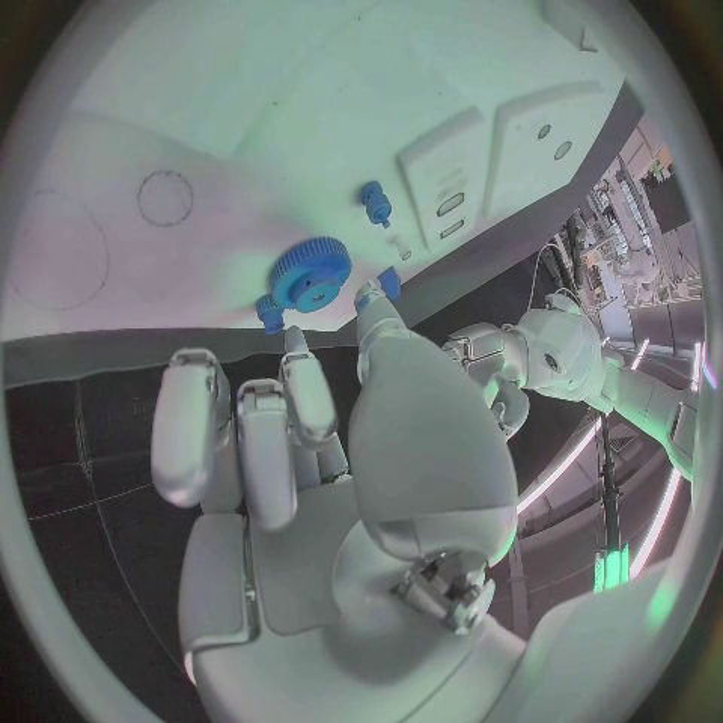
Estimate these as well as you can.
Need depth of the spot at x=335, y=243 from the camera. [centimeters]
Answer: 12.8 centimeters
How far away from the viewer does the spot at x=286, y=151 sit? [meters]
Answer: 0.064 meters
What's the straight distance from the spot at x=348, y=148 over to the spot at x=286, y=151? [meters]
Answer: 0.029 meters
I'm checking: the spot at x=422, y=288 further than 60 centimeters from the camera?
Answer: no
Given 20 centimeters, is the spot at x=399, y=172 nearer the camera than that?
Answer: yes
